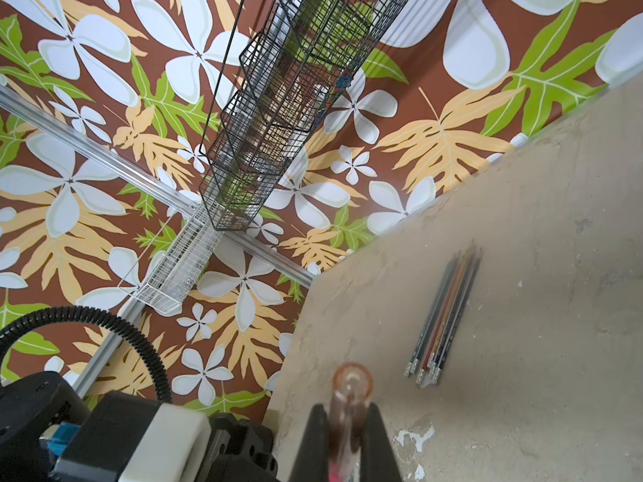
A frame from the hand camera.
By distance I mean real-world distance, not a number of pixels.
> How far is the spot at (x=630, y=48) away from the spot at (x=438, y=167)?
11.4 inches
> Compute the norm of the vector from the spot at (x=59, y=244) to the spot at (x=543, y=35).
40.8 inches
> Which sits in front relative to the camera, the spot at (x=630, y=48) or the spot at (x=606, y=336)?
The spot at (x=606, y=336)
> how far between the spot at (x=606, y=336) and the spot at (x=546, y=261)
3.9 inches
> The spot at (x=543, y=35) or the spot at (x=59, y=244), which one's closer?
The spot at (x=543, y=35)
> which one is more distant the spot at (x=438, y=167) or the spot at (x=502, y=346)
The spot at (x=438, y=167)
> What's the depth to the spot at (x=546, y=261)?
13.0 inches
